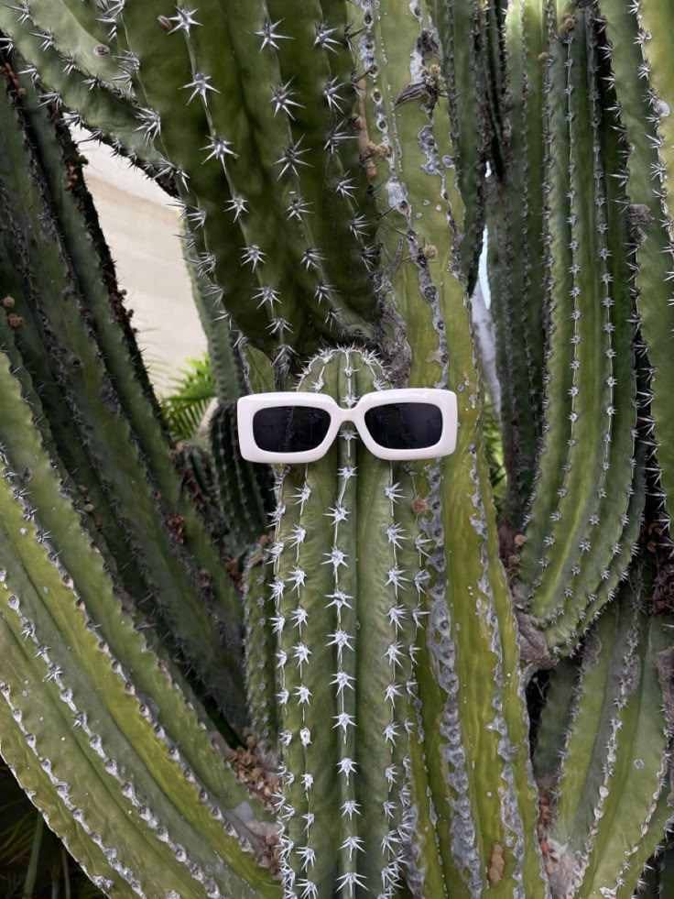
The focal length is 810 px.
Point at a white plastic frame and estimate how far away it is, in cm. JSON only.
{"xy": [342, 417], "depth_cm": 53.4}
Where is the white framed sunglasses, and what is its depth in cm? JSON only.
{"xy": [324, 419], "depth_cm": 53.6}
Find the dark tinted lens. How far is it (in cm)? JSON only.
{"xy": [405, 424], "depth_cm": 54.3}
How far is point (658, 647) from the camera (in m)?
0.771
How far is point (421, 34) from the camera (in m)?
0.670
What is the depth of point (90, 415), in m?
0.800
